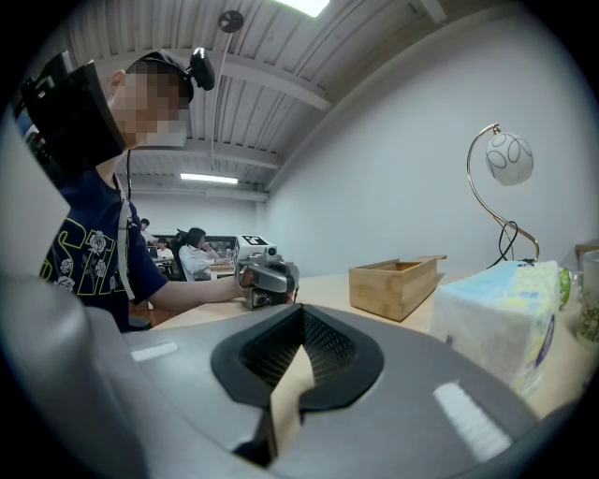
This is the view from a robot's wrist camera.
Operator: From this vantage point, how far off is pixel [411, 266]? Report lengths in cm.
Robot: Around 32.8 cm.
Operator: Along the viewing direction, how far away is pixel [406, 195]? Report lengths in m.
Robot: Approximately 0.911 m.
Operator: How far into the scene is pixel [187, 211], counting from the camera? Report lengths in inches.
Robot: I'd estimate 124.3 in.
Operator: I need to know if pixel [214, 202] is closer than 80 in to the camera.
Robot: no
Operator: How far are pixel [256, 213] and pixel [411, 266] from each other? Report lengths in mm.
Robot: ~3979 mm
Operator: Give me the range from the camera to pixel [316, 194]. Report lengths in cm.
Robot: 186.5 cm from the camera.
